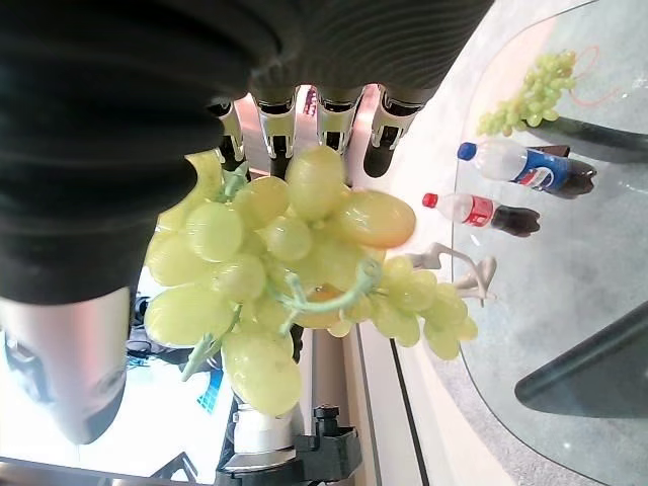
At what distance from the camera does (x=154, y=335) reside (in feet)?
0.40

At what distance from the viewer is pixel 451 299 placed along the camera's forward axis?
0.553ft

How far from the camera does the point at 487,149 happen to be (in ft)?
1.67

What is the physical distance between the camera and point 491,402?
0.66m

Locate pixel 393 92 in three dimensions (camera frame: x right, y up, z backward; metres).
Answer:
(0.026, 0.052, -0.100)

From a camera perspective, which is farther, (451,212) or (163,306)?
(451,212)

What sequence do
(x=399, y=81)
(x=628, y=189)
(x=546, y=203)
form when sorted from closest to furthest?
(x=399, y=81)
(x=628, y=189)
(x=546, y=203)

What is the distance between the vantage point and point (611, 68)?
20.59 inches

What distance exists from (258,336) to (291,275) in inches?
1.53

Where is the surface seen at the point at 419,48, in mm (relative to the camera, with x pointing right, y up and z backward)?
(26, 50, -75)

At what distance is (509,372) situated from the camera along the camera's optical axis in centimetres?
62.3

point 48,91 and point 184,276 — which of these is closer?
point 48,91

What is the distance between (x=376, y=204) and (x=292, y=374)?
0.301ft

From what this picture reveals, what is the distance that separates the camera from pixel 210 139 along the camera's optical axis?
70 millimetres

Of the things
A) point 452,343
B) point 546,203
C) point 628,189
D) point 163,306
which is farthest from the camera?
point 546,203

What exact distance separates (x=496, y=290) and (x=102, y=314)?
2.490 feet

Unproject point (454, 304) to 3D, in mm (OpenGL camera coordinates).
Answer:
(75, -23, -168)

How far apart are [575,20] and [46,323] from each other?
3.018 ft

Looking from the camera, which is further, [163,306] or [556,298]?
[556,298]

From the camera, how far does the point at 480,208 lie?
0.59m

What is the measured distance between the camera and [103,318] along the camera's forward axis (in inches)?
2.61

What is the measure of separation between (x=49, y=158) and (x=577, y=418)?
67.4cm

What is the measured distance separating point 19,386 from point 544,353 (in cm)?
69.1
